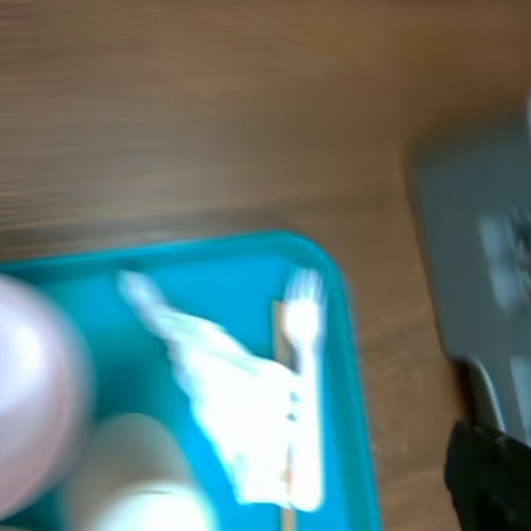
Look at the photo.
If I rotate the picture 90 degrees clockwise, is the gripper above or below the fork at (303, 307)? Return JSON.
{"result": "above"}
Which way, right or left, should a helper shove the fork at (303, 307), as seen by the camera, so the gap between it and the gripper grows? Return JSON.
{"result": "right"}
